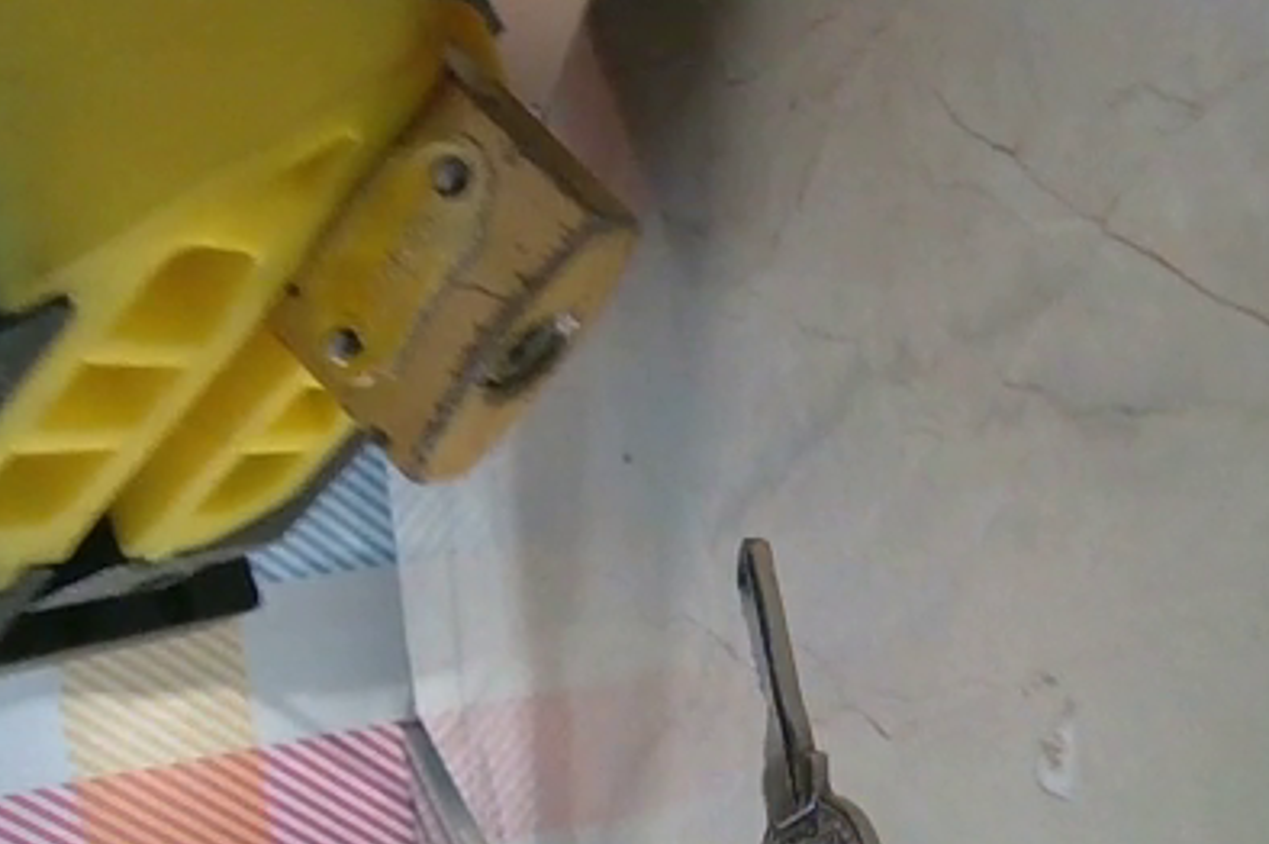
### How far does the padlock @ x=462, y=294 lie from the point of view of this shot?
approximately 10.3 cm

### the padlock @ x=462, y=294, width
approximately 2.9 cm

